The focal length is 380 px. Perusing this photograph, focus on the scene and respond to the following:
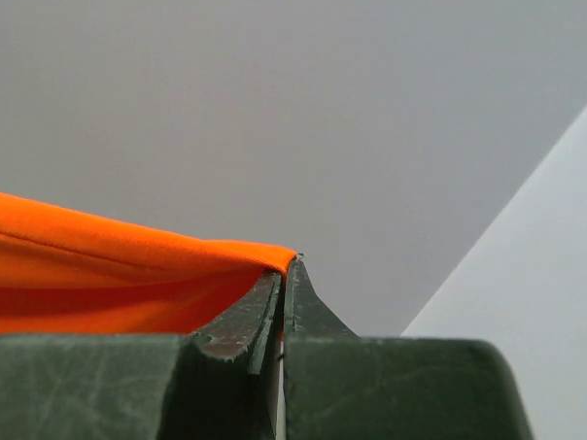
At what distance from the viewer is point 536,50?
488 millimetres

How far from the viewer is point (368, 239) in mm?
661

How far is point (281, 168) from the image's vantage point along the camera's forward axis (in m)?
0.629

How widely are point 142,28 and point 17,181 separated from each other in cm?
38.6

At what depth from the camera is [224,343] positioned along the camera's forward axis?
0.073 metres

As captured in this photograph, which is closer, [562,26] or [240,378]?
[240,378]

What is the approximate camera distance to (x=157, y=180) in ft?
2.189

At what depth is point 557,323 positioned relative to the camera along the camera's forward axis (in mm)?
410

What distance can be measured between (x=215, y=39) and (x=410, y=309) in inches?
22.34

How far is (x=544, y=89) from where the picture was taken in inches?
19.99

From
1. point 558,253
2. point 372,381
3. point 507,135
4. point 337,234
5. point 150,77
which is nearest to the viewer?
point 372,381

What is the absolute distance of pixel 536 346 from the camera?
1.383 ft

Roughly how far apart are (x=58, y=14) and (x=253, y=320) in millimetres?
685

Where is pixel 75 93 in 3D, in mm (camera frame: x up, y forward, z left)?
(204, 618, 352)

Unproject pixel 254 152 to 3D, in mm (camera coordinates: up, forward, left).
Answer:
(109, 623, 64)

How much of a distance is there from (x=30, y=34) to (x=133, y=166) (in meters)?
0.246

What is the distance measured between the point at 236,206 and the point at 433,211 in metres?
0.332

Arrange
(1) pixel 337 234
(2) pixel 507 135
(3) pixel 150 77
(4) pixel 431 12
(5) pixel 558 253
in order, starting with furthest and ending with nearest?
(1) pixel 337 234
(3) pixel 150 77
(2) pixel 507 135
(4) pixel 431 12
(5) pixel 558 253

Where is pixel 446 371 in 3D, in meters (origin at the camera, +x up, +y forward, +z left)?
(-0.013, 0.032, -0.013)

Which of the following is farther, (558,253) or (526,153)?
(526,153)

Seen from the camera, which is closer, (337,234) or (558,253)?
(558,253)

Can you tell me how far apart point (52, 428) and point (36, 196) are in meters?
0.834

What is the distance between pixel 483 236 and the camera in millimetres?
615
